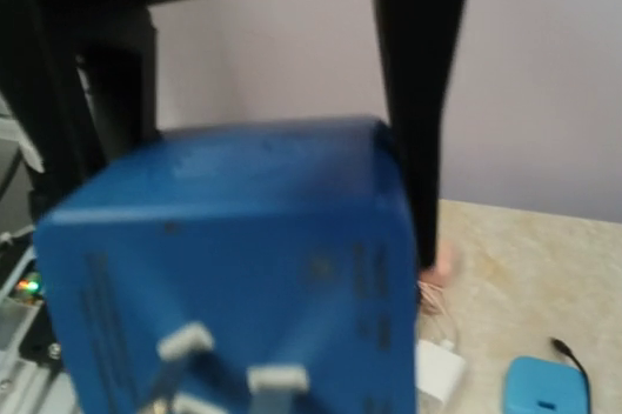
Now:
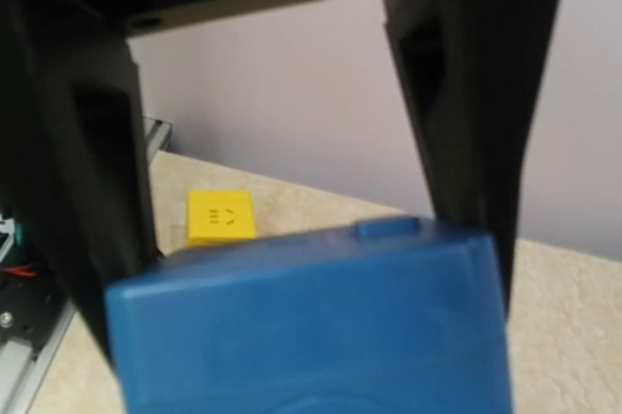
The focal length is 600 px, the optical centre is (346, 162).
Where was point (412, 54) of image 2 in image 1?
moved
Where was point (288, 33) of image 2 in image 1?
[327, 27]
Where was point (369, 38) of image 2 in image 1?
hidden
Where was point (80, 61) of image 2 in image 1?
moved
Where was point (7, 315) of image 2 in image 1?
[56, 346]
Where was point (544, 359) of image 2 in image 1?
out of view
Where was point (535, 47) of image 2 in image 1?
moved
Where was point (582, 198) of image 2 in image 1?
out of view
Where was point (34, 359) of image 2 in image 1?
hidden
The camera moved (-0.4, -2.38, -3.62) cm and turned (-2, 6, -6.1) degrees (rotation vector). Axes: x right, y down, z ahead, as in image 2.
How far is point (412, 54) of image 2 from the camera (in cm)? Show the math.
Same point in image 1: it moved, so can't triangulate
Depth ≈ 12.6 cm
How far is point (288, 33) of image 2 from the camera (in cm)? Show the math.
Same point in image 1: (327, 27)
Lens distortion: small
With the camera's turn undone = (327, 27) rotated by (2, -6, 6.1) degrees = (279, -1)
Shift in y = -1 - 33 = -34 px
Pixels from centre = -1 - 162 = -163 px
Depth = (focal length × move down - pixels from centre × move ahead) / shift = (600 × (-2.38) - (-163) × (-3.62)) / (-34) = (-1428 - 590.06) / (-34) = -2018.06 / (-34) = 59.4 cm
